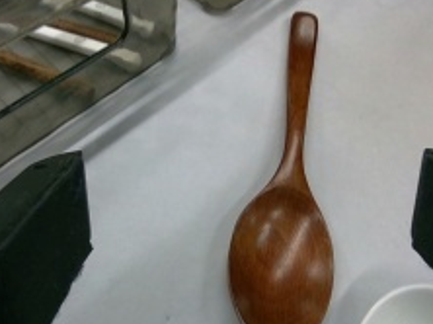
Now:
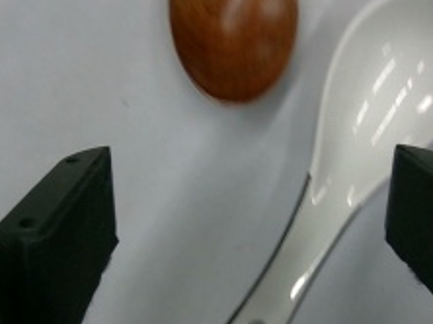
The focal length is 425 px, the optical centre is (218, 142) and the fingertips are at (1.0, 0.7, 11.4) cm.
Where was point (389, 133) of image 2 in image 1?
out of view
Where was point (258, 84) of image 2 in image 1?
out of view
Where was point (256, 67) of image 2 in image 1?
[292, 318]
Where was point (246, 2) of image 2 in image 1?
[293, 262]
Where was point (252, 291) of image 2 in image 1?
out of view
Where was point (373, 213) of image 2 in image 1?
out of view
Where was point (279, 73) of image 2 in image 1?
out of view
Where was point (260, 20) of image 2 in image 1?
[301, 279]
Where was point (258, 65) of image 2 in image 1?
[294, 317]
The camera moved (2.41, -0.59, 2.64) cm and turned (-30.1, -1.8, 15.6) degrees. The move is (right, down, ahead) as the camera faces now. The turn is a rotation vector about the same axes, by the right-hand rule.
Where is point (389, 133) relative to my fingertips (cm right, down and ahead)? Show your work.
Same point in image 1: out of view, so can't triangulate
Depth ≈ 13.5 cm
Right of the camera = (x - centre x) * depth / focal length = (389 - 218) * 13.5 / 425 = 5.4 cm
Down from the camera = (y - centre y) * depth / focal length = (133 - 142) * 13.5 / 425 = -0.3 cm
Offset = (right, down, depth) - fingertips = (5.4, -0.3, 13.5) - (1.0, 0.7, 11.4) = (4.4, -1.0, 2.1) cm
Between the fingers? no
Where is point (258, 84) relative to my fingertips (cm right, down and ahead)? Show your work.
Same point in image 1: out of view, so can't triangulate
Depth ≈ 12.7 cm
Right of the camera = (x - centre x) * depth / focal length = (258 - 218) * 12.7 / 425 = 1.2 cm
Down from the camera = (y - centre y) * depth / focal length = (84 - 142) * 12.7 / 425 = -1.7 cm
Offset = (right, down, depth) - fingertips = (1.2, -1.7, 12.7) - (1.0, 0.7, 11.4) = (0.2, -2.4, 1.3) cm
Between the fingers? no
